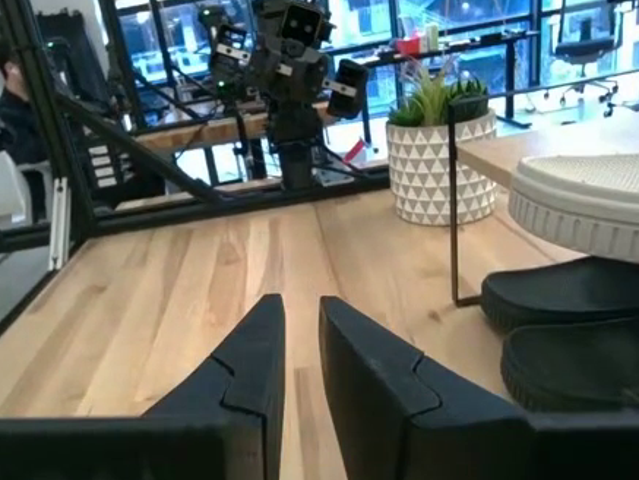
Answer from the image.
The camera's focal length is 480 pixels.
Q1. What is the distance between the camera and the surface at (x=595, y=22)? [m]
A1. 3.876

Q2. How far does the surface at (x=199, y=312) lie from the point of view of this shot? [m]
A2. 0.489

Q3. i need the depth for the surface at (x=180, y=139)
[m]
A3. 1.786

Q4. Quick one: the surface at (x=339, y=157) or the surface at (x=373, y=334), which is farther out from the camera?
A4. surface at (x=339, y=157)

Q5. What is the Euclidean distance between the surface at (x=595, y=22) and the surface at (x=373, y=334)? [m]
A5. 4.653

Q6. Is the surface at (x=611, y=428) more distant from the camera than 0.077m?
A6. no

